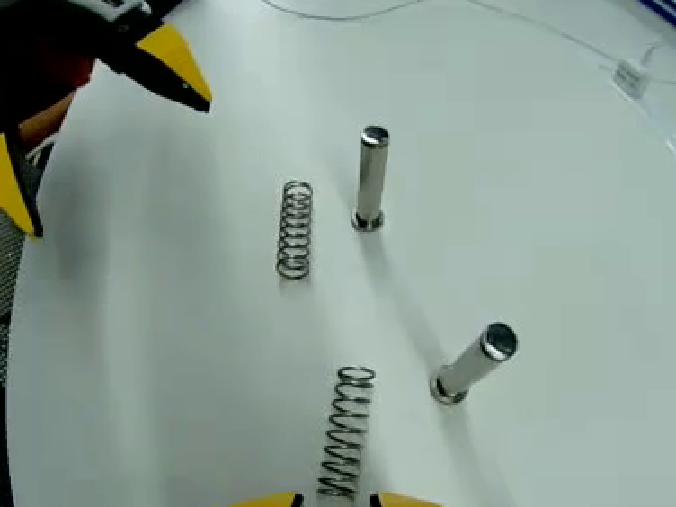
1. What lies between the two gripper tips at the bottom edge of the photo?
The end of a metal spring
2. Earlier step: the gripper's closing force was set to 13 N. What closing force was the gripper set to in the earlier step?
The gripper's closing force was set to 13 N.
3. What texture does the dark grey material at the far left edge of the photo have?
It has a fine, mesh-like texture.
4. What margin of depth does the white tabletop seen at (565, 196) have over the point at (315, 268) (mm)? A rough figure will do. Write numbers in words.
Thirty-one millimetres.
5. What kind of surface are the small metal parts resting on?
They are resting on a smooth white tabletop.
